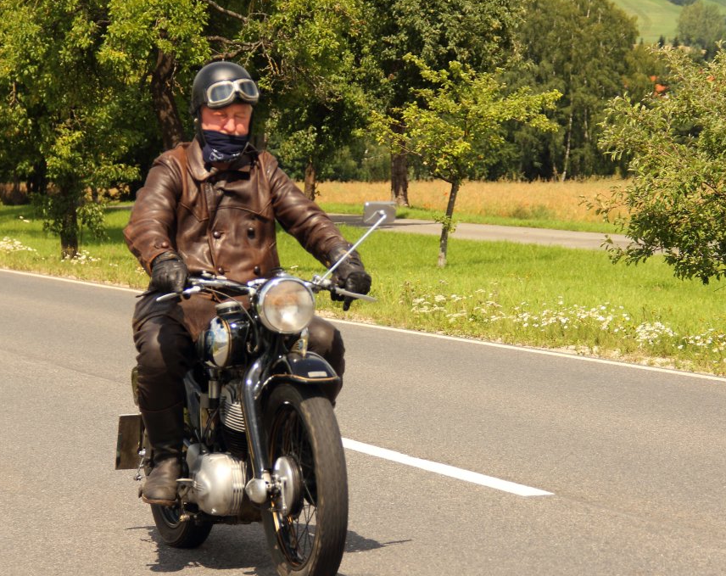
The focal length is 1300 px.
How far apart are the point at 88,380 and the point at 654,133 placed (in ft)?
19.0

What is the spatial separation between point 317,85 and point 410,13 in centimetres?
1925

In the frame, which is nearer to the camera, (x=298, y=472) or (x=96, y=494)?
(x=298, y=472)

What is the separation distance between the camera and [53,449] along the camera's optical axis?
25.2 feet

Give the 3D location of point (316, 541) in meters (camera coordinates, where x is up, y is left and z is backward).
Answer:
(-0.88, 0.16, -4.51)

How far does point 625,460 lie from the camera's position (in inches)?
293

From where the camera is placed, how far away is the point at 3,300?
17.0 m

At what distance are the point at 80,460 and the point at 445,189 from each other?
53.5m

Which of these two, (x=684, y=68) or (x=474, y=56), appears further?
(x=474, y=56)

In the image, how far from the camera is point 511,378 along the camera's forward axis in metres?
10.7

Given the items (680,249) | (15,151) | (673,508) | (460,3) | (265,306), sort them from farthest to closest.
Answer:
1. (460,3)
2. (15,151)
3. (680,249)
4. (673,508)
5. (265,306)

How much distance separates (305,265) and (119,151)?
15.6 feet

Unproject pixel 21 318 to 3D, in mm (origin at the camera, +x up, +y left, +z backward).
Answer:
(-348, 3890, -14902)

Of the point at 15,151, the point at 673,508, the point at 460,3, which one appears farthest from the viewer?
the point at 460,3

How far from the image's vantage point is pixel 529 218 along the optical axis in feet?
159

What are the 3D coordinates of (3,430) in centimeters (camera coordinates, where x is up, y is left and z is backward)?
(-90, 228, -828)

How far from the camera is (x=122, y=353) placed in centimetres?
1206

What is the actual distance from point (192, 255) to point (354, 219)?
131 feet

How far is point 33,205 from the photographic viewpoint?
92.8 ft

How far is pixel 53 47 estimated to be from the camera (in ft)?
83.2

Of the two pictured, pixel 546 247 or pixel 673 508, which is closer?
pixel 673 508

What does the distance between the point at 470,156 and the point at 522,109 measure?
1.93 metres

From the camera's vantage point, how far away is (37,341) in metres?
12.8
